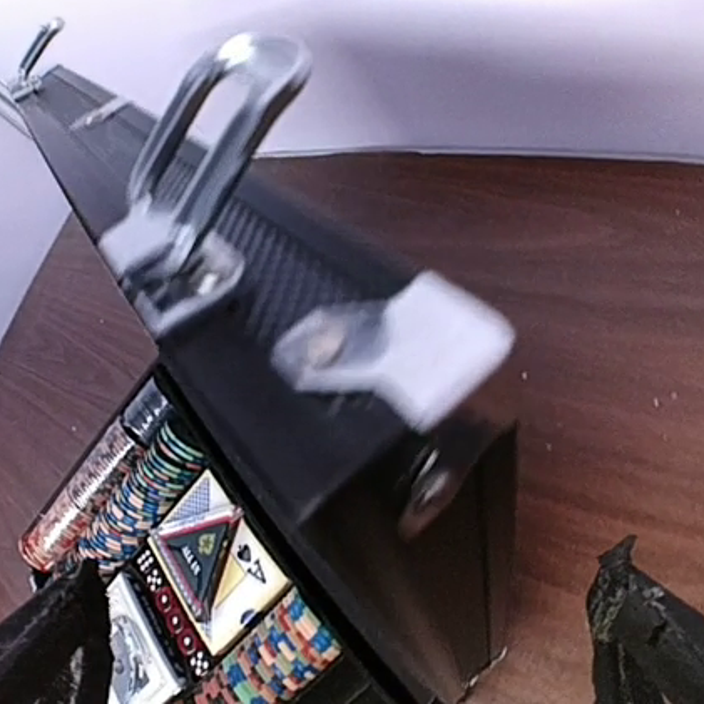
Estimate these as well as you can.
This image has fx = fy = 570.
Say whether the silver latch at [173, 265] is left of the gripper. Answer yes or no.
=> Yes
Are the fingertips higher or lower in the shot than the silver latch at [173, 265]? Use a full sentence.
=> The fingertips are lower in the shot.
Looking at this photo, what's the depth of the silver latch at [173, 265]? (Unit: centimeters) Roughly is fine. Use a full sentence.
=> Looking through the camera, the silver latch at [173, 265] is about 8 centimetres away.
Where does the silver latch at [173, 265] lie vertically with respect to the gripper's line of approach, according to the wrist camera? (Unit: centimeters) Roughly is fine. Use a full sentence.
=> Measured in the wrist cam image, the silver latch at [173, 265]'s vertical distance from the end effector's aim line is 6 centimetres up.
